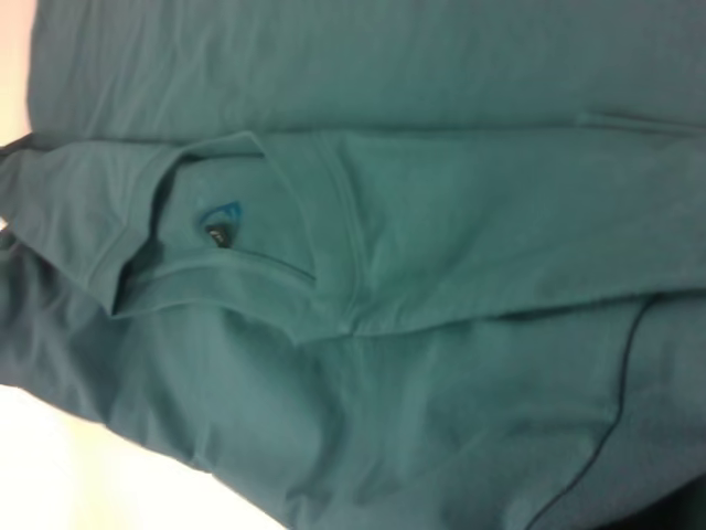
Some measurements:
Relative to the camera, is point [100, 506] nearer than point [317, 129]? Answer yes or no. No.
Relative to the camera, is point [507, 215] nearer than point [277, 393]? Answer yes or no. Yes.
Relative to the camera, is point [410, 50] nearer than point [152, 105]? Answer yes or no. Yes.
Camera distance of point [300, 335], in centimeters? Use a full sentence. The estimated depth of point [300, 335] from the camera is 31.4 centimetres.
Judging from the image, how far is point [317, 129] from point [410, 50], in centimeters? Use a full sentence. From point [317, 129] to point [410, 50] it is 5.9 centimetres.
